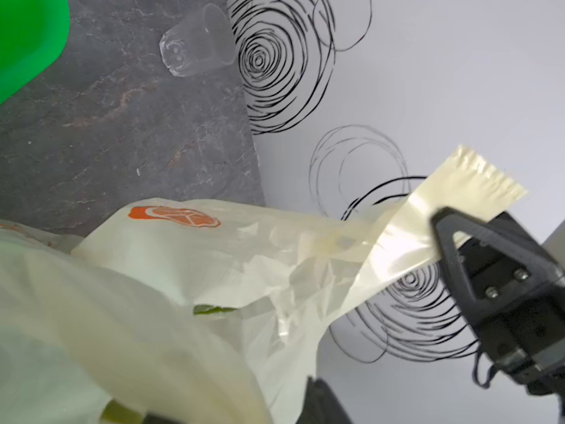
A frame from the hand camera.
the spot at pixel 543,68 z-depth = 652 millimetres
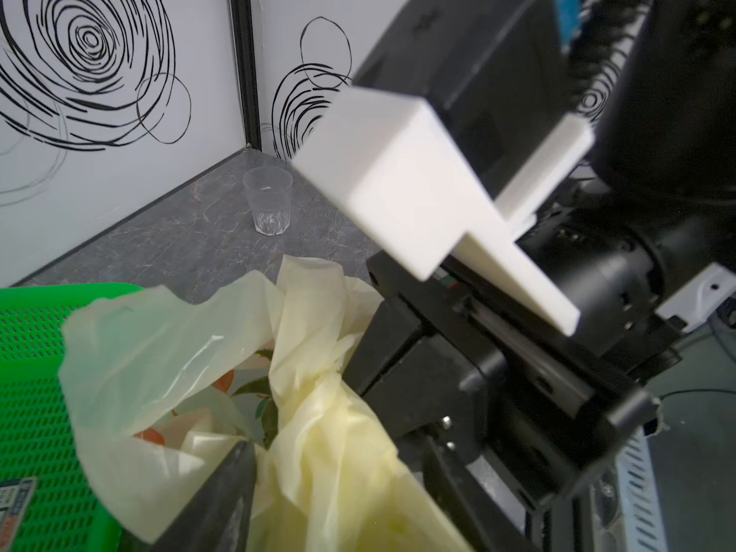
the spot at pixel 337,391 z-depth = 101 millimetres
